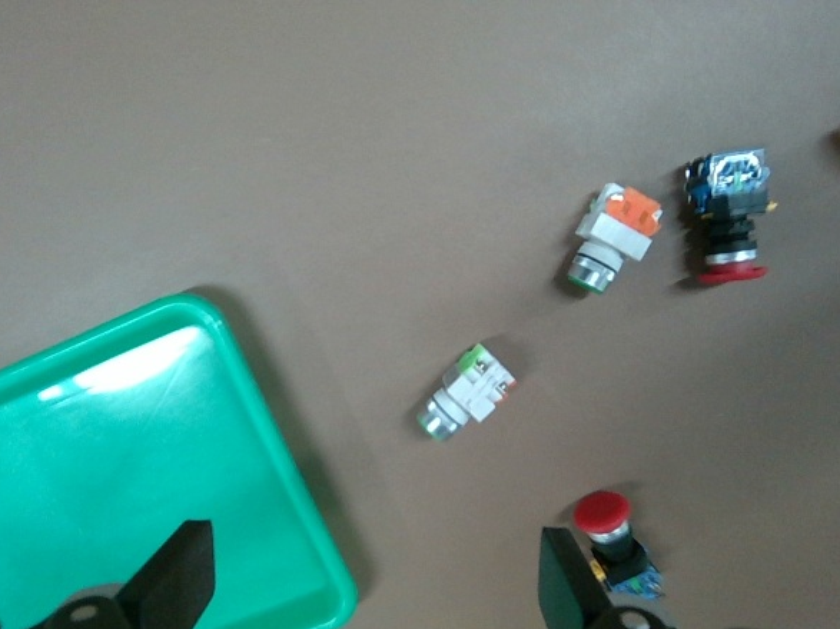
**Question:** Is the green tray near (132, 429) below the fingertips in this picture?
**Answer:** no

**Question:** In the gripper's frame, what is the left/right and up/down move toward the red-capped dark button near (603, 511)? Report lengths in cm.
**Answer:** right: 13.9 cm, down: 6.6 cm

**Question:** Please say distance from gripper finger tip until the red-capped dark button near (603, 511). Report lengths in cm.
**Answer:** 25.7 cm

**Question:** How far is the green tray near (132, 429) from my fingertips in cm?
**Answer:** 27.8 cm

